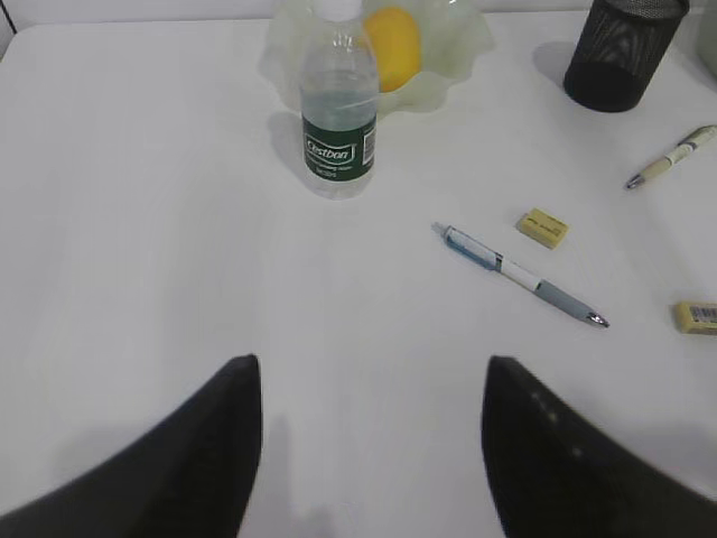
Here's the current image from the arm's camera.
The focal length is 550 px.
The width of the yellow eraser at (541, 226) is 1.3 inches.
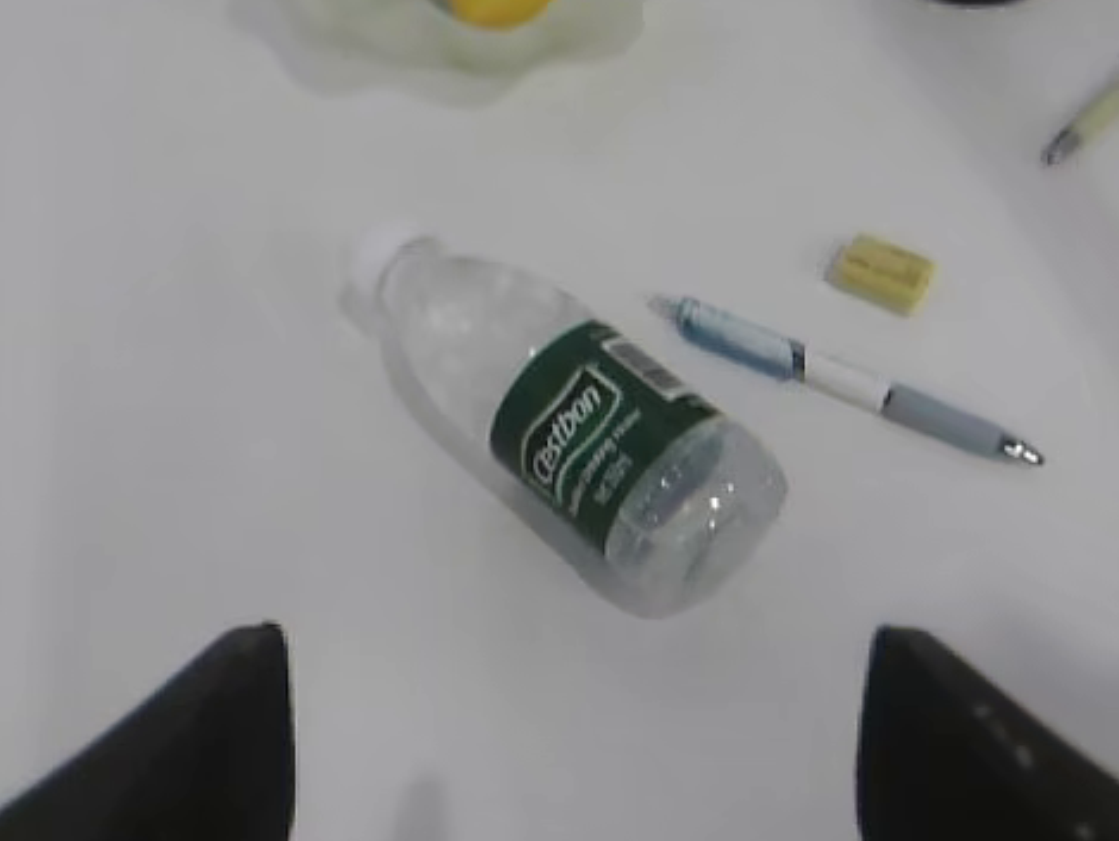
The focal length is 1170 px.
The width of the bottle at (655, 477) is 2.2 inches.
